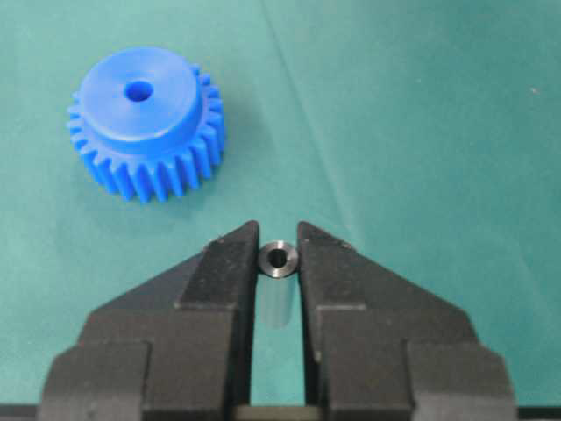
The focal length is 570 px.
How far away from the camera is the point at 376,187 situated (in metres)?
0.309

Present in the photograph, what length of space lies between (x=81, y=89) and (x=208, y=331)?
226 millimetres

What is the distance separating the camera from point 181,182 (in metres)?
0.297

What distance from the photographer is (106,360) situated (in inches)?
3.13

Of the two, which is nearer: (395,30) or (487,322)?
(487,322)

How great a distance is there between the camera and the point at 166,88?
0.924ft

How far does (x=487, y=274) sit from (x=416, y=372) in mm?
224

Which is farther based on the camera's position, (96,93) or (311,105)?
(311,105)

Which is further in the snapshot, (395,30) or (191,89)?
(395,30)

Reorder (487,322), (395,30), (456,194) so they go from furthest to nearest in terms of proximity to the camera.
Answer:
(395,30)
(456,194)
(487,322)

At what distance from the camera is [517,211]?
30.3cm

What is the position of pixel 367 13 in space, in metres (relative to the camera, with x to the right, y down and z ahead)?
(0.059, -0.133, 0.370)

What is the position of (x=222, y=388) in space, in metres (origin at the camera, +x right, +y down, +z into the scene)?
(-0.008, 0.024, 0.082)

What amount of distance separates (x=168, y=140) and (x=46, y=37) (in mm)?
145

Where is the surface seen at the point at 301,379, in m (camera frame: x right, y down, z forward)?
(0.011, 0.073, 0.261)

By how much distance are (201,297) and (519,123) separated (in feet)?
0.938

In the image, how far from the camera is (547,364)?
26.5 centimetres

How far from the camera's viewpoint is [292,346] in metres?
0.268

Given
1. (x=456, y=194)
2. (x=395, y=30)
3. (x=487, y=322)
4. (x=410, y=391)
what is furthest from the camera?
(x=395, y=30)

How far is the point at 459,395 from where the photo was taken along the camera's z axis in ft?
0.257

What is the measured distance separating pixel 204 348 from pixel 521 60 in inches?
13.20

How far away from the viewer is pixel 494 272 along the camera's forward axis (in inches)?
11.28

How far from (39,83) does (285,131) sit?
5.91 inches
